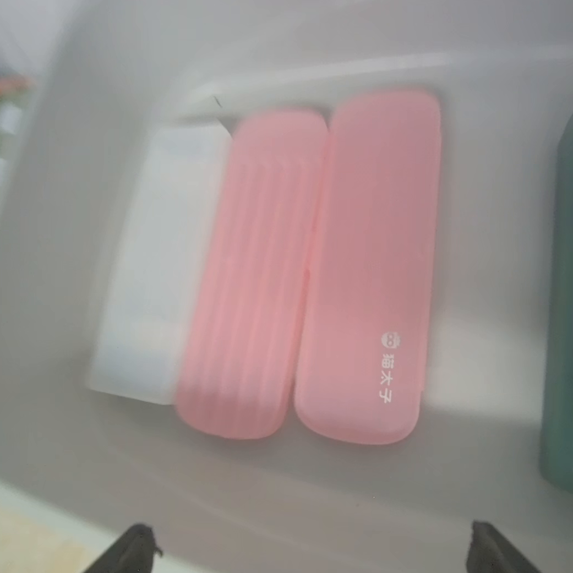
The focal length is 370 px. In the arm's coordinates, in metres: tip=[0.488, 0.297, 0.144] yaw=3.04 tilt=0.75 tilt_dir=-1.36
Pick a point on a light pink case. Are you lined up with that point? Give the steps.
Light pink case: at (361, 363)
Going straight down, the gripper lands at: (373, 466)
Error right in the picture ~ -0.004 m
Error up in the picture ~ 0.053 m
Picture right, in the arm's axes = (cos(yaw), sin(yaw)) = (cos(3.04), sin(3.04)) = (-0.995, 0.101)
Picture up, in the arm's axes = (-sin(yaw), cos(yaw)) = (-0.101, -0.995)
Move = error right * picture right + error up * picture up = -0.004 * (-0.995, 0.101) + 0.053 * (-0.101, -0.995) = (-0.001, -0.053) m
New position = tip + move = (0.488, 0.297) + (-0.001, -0.053) = (0.487, 0.244) m
Length of the move = sqrt((-0.001)**2 + (-0.053)**2) = 0.053 m
Lined up (within 0.02 m)? 0.053 >= 0.02, so no
